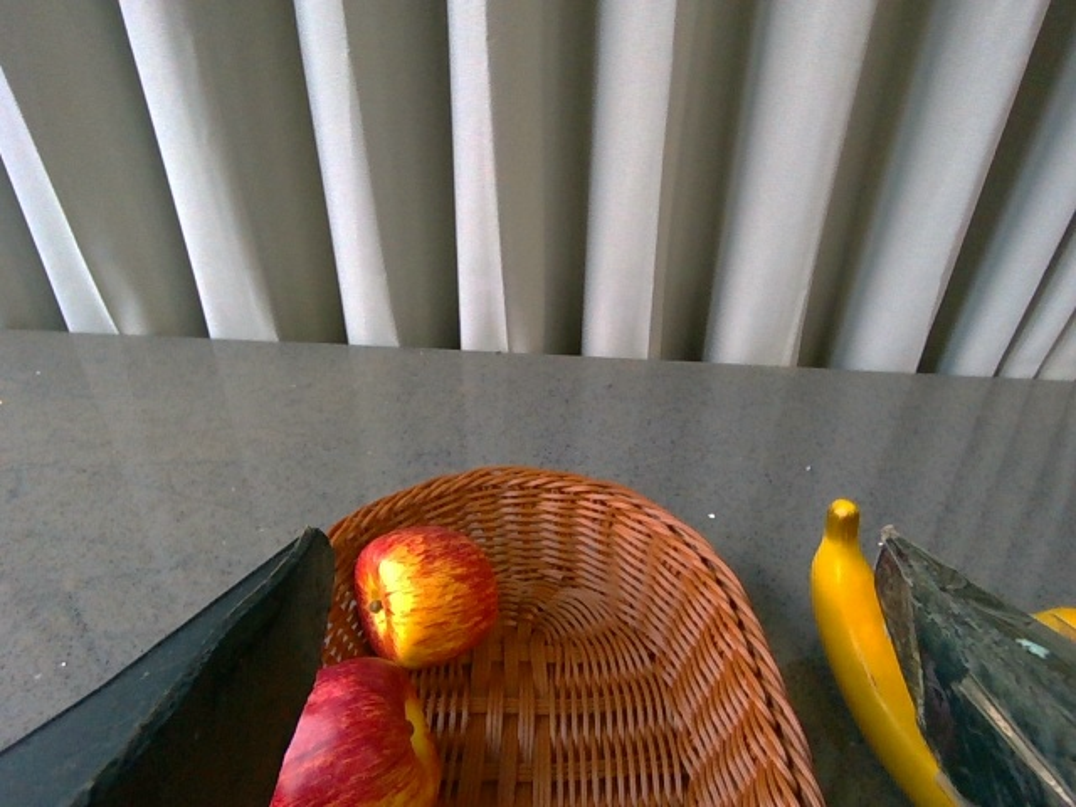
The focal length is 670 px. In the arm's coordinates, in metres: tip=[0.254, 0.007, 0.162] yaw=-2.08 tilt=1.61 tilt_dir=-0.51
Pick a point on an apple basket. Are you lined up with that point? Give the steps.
Apple basket: at (622, 685)
Where the gripper would land if lowered vertically: below the image
Offset right in the image ≈ 0.043 m
Offset up in the image ≈ 0.155 m
Image right, in the arm's axes = (cos(yaw), sin(yaw)) = (cos(-2.08), sin(-2.08)) = (-0.487, -0.873)
Image up, in the arm's axes = (-sin(yaw), cos(yaw)) = (0.873, -0.487)
Move = offset right · image right + offset up · image up = 0.043 · (-0.487, -0.873) + 0.155 · (0.873, -0.487) = (0.114, -0.113) m
Target = tip + move = (0.254, 0.007) + (0.114, -0.113) = (0.368, -0.106) m
Length of the move = √(0.114² + (-0.113)²) = 0.161 m
Lined up (within 0.02 m)? 0.161 ≥ 0.02, so no
